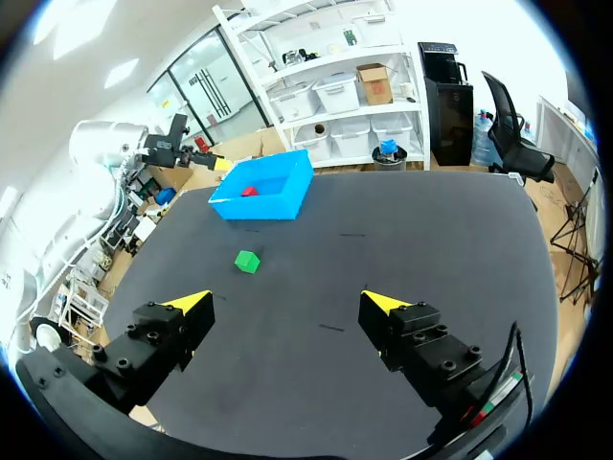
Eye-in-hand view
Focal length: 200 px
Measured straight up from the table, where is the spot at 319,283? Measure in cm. 0.0
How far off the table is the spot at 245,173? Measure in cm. 3.6
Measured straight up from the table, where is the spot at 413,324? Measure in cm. 19.1
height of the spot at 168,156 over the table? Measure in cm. 23.0
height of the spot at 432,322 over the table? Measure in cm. 18.5
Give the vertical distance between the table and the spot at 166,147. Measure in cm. 24.9
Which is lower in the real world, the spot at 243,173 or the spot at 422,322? spot at 243,173
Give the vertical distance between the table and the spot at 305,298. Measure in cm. 0.0
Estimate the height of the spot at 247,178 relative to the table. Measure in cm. 1.9
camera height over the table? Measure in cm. 27.5
